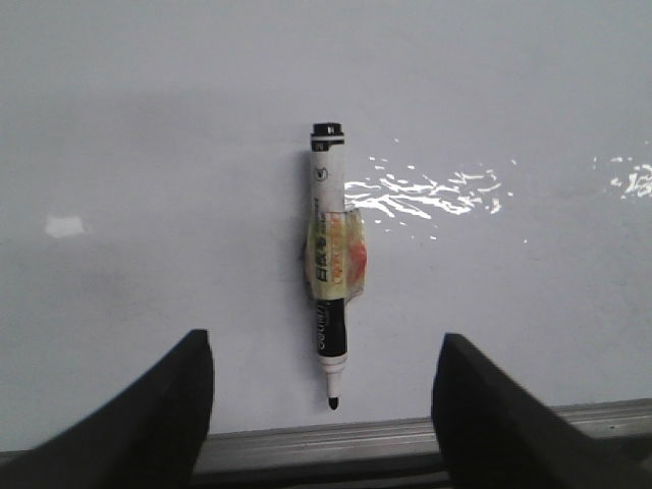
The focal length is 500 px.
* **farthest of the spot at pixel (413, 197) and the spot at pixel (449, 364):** spot at pixel (413, 197)
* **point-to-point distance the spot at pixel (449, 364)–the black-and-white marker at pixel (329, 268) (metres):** 0.128
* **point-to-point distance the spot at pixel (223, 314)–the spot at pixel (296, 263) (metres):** 0.045
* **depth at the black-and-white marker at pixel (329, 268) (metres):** 0.228
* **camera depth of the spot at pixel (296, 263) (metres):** 0.253
